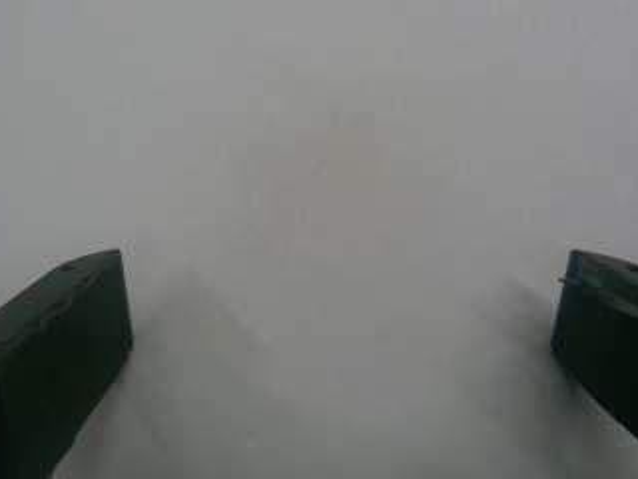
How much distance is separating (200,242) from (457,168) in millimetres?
71

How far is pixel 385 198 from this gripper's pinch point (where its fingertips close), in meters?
0.022

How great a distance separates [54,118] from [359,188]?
0.303 feet

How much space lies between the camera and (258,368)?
0.098 metres

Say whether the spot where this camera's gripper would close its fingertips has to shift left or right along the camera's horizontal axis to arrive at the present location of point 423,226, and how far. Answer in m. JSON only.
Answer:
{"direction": "right", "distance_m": 0.023}

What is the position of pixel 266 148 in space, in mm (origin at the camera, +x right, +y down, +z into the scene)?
(-15, -26, 123)

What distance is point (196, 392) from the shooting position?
0.096 m

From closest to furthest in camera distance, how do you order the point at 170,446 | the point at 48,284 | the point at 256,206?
the point at 48,284
the point at 170,446
the point at 256,206

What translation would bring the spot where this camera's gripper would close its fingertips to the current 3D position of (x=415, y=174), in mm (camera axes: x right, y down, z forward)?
(21, -24, 5)

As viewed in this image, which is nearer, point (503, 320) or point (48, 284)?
point (48, 284)

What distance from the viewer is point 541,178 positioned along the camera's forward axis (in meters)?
0.118

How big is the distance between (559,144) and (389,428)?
90mm

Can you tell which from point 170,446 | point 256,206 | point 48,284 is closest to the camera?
point 48,284

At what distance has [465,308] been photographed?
104 mm

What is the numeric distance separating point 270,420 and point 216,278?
1.41 inches

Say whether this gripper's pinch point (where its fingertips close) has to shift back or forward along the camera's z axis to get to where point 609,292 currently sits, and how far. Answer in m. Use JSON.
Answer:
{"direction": "back", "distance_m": 0.035}

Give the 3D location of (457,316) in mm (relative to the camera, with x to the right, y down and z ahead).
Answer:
(33, 18, 104)

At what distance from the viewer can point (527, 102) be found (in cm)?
13.0

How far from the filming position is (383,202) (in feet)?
0.378

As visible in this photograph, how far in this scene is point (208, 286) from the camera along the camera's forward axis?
107 millimetres

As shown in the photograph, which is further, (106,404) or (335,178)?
(335,178)

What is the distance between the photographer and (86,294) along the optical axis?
0.070 metres

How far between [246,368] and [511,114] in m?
0.102

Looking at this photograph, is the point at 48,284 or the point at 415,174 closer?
the point at 48,284

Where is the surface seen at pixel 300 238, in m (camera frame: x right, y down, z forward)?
(-0.005, 0.000, 0.112)

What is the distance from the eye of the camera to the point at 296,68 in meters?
0.134
